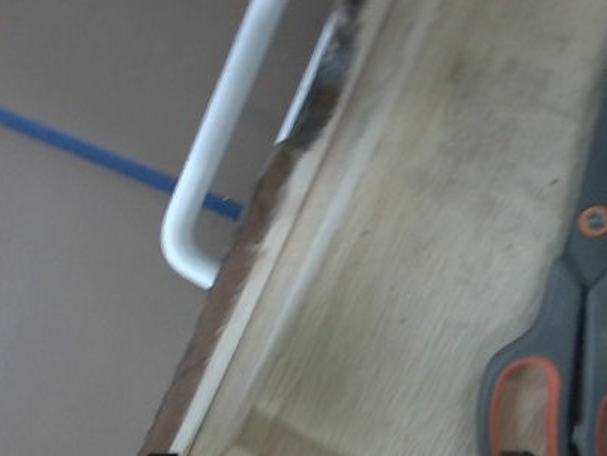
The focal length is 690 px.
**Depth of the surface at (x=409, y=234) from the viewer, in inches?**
10.8

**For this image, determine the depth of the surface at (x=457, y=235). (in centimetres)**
26.9

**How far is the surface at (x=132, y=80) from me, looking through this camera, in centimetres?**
40.8

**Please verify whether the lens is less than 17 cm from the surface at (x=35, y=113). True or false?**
false

